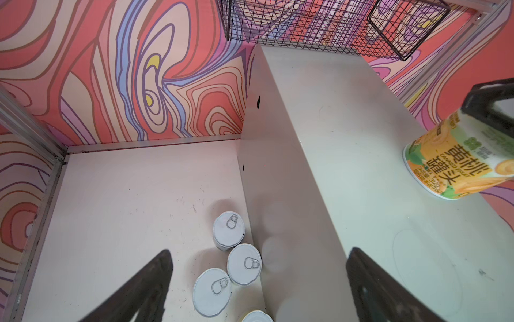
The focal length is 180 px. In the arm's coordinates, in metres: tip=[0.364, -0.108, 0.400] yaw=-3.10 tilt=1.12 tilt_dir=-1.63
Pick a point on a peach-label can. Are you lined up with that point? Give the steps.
Peach-label can: pixel (459, 160)
Spot straight below the gripper: (222, 291)
Offset right in the picture ≈ 0.196 m
Offset up in the picture ≈ 0.082 m
Picture right, in the arm's axes = (cos(yaw), sin(yaw)) = (cos(-3.10), sin(-3.10)) = (-0.999, -0.042)
Picture up, in the arm's axes = (-sin(yaw), cos(yaw)) = (0.042, -0.999)
Move = offset right × picture right + offset up × picture up = 0.196 × (-0.999, -0.042) + 0.082 × (0.042, -0.999) = (-0.192, -0.090) m
New position = tip + move = (0.364, -0.108) + (-0.192, -0.090) = (0.172, -0.198) m
Distance to move = √((-0.192)² + (-0.090)²) = 0.212 m
Lined up (within 0.02 m)? 0.212 ≥ 0.02, so no
